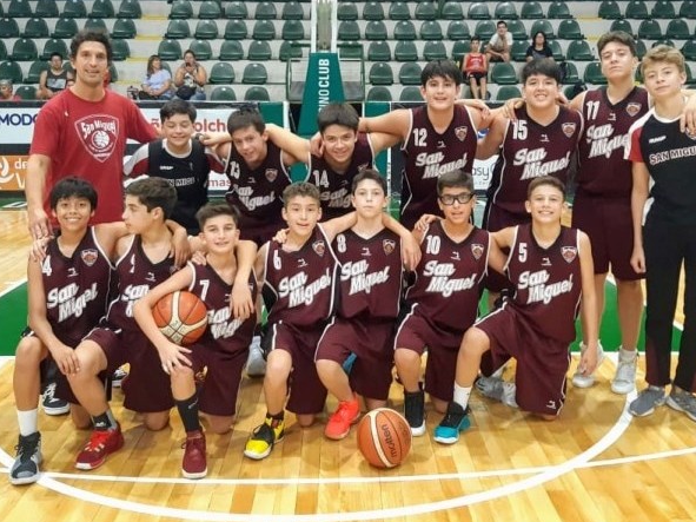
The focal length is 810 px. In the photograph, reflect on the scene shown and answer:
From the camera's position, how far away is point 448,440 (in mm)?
3427

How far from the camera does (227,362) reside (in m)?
3.52

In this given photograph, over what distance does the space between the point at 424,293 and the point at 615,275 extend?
3.33ft

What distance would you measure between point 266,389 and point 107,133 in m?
1.48

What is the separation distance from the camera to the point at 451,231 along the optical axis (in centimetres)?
373

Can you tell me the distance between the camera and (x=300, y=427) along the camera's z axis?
3643mm

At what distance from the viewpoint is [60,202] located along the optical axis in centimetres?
337

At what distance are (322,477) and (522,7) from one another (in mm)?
13028

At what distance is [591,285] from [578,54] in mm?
10478

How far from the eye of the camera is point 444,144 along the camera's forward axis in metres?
4.01

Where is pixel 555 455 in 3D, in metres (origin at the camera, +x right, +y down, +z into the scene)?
(0.85, 0.80, 3.32)

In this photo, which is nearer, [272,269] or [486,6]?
[272,269]

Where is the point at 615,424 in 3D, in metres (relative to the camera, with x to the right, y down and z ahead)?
(1.20, 0.74, 3.63)

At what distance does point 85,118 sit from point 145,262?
81cm

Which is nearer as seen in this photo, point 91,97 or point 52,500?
point 52,500

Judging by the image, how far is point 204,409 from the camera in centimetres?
354

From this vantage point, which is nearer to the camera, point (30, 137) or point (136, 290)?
point (136, 290)

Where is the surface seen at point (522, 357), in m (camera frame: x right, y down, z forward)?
(0.79, 0.44, 3.66)

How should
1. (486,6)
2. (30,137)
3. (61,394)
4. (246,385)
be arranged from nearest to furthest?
(61,394) < (246,385) < (30,137) < (486,6)

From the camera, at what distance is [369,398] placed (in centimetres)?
372

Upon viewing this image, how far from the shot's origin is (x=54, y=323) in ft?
11.3

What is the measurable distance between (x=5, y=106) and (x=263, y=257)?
24.0ft

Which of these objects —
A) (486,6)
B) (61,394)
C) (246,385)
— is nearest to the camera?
(61,394)
